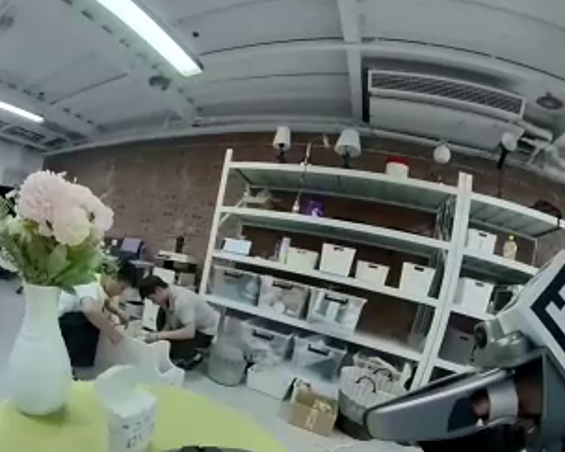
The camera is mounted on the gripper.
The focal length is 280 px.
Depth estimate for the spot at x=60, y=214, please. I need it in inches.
9.6in.
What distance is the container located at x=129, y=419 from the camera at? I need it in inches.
9.3in.
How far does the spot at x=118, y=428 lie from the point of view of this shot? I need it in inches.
8.9in.
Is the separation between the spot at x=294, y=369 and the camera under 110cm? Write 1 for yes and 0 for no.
0
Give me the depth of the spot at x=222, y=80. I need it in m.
3.085m.
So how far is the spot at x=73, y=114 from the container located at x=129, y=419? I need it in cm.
502.2cm.
